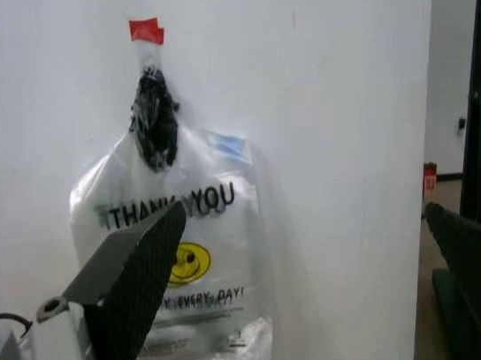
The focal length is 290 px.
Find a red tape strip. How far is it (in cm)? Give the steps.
Position in the image: (146, 30)
Endpoints: (130, 31), (164, 31)
Span in the image = 164 - 130 = 34 px
Physical span: about 5.9 cm
Depth = focal length * physical span / span in the image = 290 * 5.9 / 34 = 50.3 cm
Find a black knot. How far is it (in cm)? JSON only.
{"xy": [155, 119], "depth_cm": 49.4}
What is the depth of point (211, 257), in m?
0.533
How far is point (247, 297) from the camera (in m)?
0.533
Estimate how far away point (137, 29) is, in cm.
50.2
